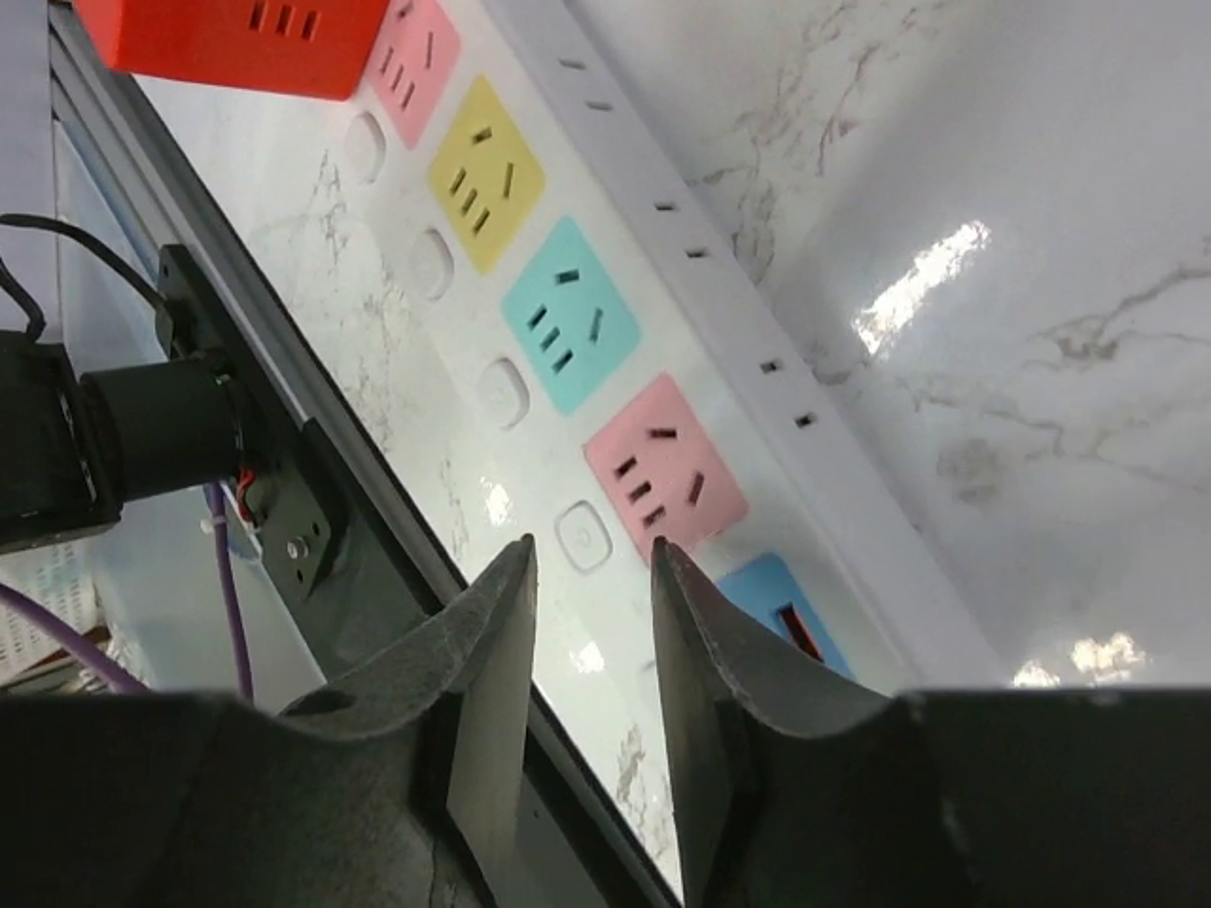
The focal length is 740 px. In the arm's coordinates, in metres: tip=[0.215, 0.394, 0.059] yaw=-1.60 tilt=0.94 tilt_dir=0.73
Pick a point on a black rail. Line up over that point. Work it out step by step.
Black rail: at (341, 549)
Spot straight below the gripper: (656, 533)
Offset right in the picture ≈ -0.209 m
Offset up in the picture ≈ -0.065 m
Picture right, in the arm's axes = (cos(yaw), sin(yaw)) = (cos(-1.60), sin(-1.60)) = (-0.029, -1.000)
Picture up, in the arm's axes = (-sin(yaw), cos(yaw)) = (1.000, -0.029)
Move = offset right * picture right + offset up * picture up = -0.209 * (-0.029, -1.000) + (-0.065) * (1.000, -0.029) = (-0.059, 0.211) m
Target = tip + move = (0.215, 0.394) + (-0.059, 0.211) = (0.156, 0.605) m
Length of the move = sqrt((-0.059)^2 + 0.211^2) = 0.219 m
Lined up before the move (within 0.02 m)? 0.219 >= 0.02, so no
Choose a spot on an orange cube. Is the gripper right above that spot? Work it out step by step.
Orange cube: at (246, 38)
Spot straight below the gripper: (656, 533)
Offset right in the picture ≈ -0.093 m
Offset up in the picture ≈ 0.111 m
Picture right, in the arm's axes = (cos(yaw), sin(yaw)) = (cos(-1.60), sin(-1.60)) = (-0.029, -1.000)
Picture up, in the arm's axes = (-sin(yaw), cos(yaw)) = (1.000, -0.029)
Move = offset right * picture right + offset up * picture up = -0.093 * (-0.029, -1.000) + 0.111 * (1.000, -0.029) = (0.114, 0.090) m
Target = tip + move = (0.215, 0.394) + (0.114, 0.090) = (0.329, 0.484) m
Length of the move = sqrt(0.114^2 + 0.090^2) = 0.145 m
Lined up (within 0.02 m)? 0.145 >= 0.02, so no
